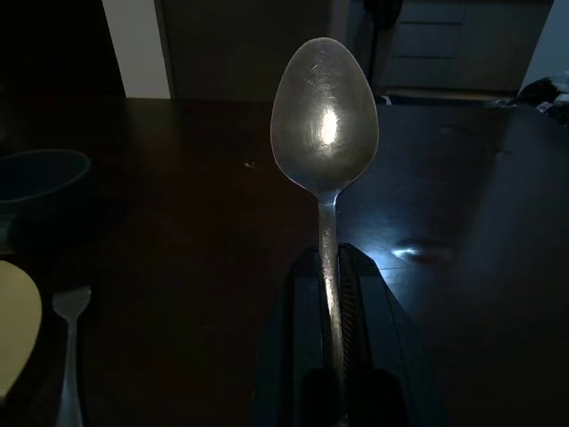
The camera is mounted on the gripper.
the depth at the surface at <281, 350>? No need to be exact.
7cm.
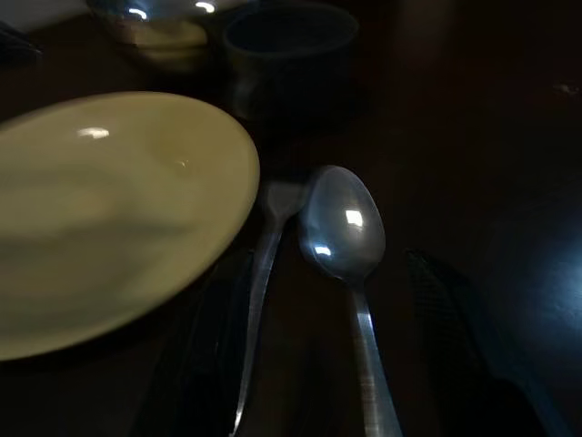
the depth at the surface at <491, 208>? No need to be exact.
19cm.
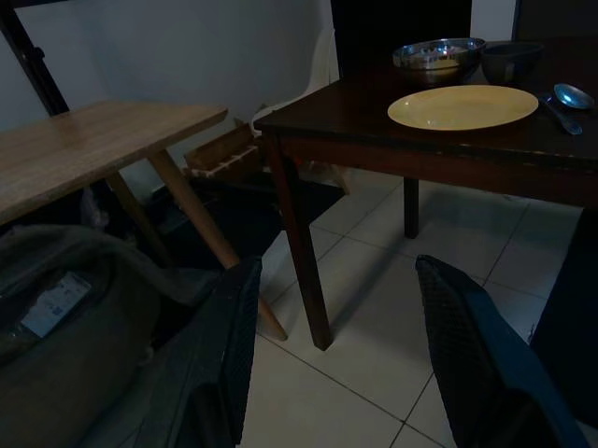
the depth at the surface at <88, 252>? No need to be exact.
90cm.
